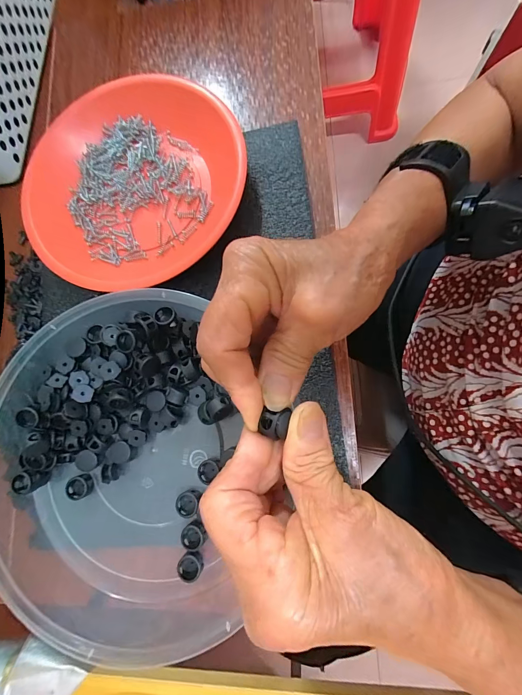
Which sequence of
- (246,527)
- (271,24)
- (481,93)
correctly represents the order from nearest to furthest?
1. (246,527)
2. (481,93)
3. (271,24)

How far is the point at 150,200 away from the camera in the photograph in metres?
0.27

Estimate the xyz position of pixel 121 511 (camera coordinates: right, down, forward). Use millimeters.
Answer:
(-108, 128, 233)

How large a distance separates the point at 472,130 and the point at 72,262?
0.31 meters

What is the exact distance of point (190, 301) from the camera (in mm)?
221

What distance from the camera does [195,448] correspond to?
23.4 cm

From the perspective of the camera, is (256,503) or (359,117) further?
(359,117)

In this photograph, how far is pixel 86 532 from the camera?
0.774 feet

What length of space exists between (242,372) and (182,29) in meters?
0.39

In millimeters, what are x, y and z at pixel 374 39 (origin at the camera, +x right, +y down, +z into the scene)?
(328, -887, 864)

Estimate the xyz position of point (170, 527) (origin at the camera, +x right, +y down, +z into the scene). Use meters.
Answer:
(-0.068, 0.135, 0.225)

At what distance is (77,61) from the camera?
0.33 m

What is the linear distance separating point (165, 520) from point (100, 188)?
28.9 centimetres

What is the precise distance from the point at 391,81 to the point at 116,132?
744 mm

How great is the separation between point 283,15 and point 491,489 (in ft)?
1.58

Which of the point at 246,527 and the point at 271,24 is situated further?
the point at 271,24

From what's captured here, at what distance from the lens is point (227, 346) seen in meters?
0.13

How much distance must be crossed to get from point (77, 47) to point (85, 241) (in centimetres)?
24.6

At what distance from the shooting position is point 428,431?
290 mm

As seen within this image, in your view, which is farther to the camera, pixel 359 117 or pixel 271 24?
pixel 359 117

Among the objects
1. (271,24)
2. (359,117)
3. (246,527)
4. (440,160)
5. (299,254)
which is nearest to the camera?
(246,527)

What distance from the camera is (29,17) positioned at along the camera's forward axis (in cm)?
30.2

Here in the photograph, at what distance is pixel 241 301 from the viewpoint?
0.13 metres
